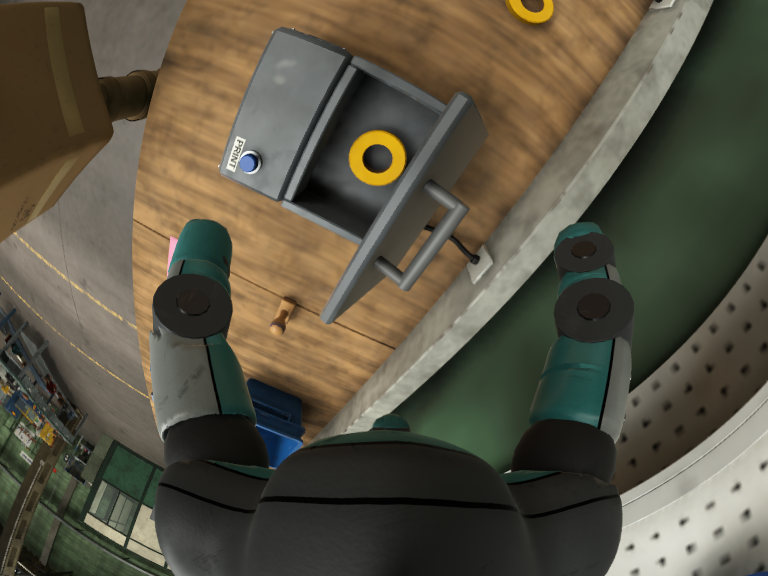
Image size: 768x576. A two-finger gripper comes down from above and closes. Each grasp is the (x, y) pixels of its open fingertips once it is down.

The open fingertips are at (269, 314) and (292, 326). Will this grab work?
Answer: Yes

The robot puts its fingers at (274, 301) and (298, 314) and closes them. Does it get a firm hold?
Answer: No

